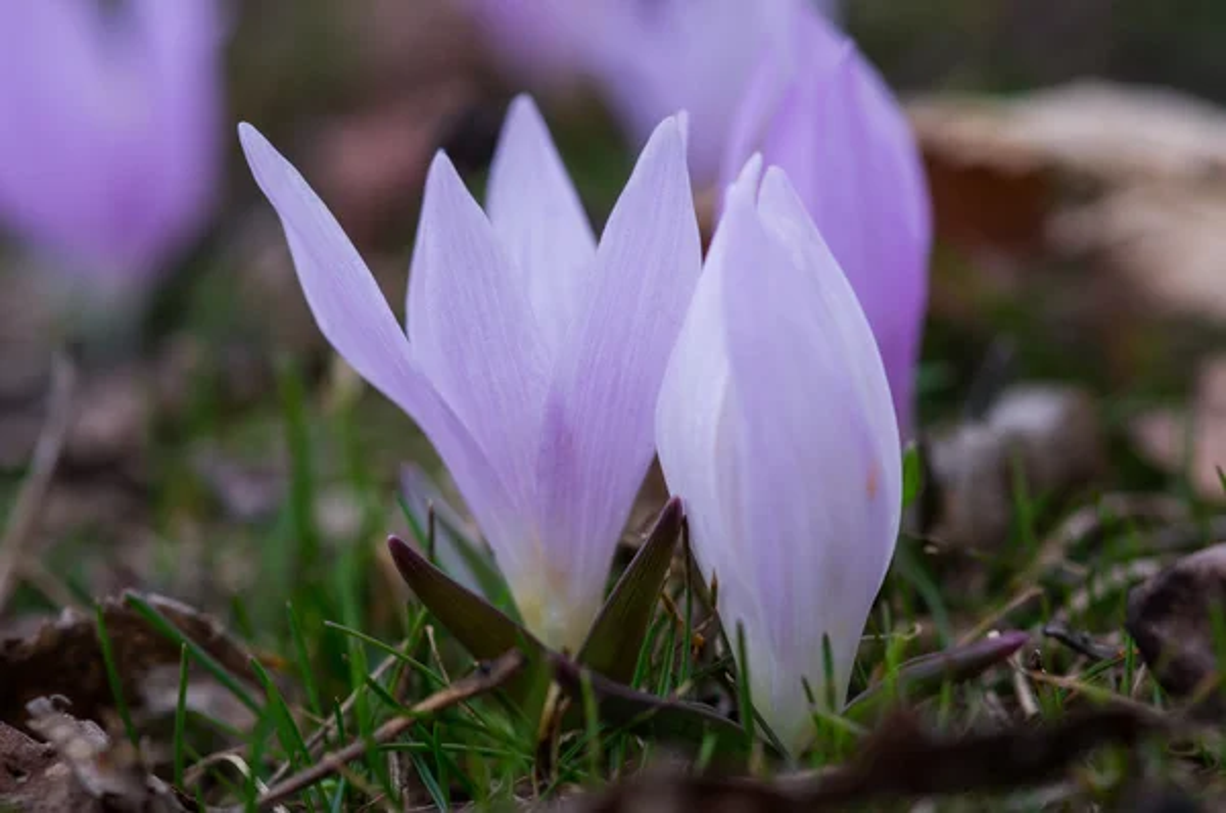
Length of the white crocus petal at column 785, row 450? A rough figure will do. Approx. 2 in
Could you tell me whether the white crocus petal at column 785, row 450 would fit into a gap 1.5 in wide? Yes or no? Yes
